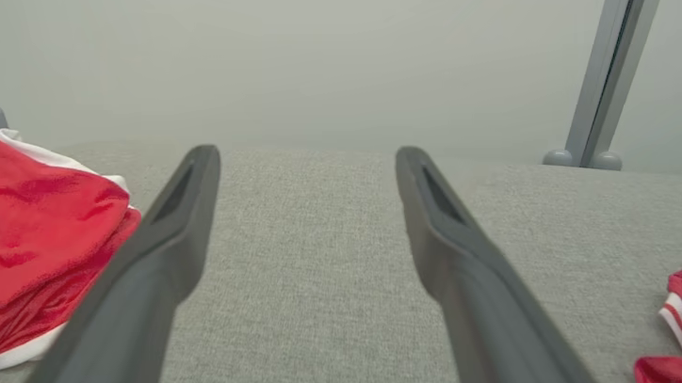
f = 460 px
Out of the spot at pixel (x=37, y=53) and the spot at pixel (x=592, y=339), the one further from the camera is the spot at pixel (x=37, y=53).
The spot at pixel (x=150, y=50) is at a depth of 0.693 m.
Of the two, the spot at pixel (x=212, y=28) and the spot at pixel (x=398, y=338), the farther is the spot at pixel (x=212, y=28).
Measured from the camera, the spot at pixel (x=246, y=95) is 0.716 m away.
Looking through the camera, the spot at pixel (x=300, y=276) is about 0.280 m away.
